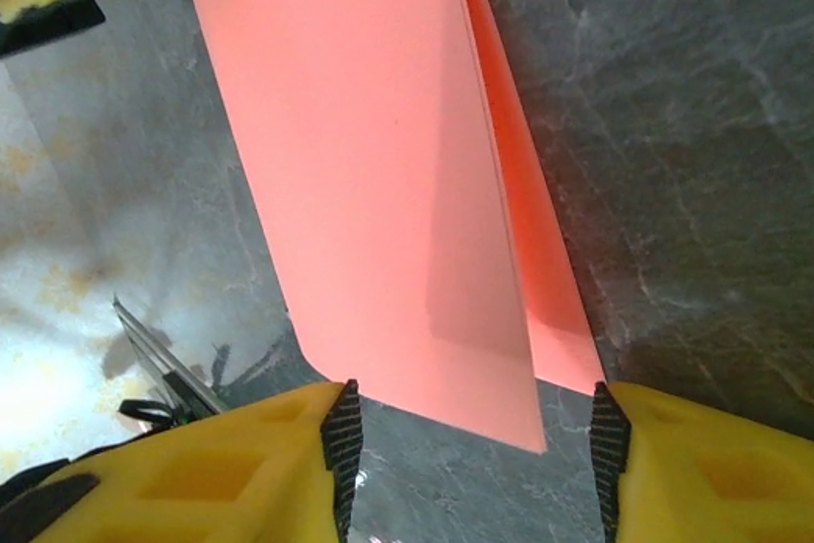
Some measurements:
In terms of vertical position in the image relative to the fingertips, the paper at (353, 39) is further up.
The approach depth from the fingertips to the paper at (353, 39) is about 3.9cm.
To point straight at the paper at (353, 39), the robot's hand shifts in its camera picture up.
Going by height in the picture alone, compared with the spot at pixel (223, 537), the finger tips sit higher.
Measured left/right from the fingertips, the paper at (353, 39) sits 2.2cm left.
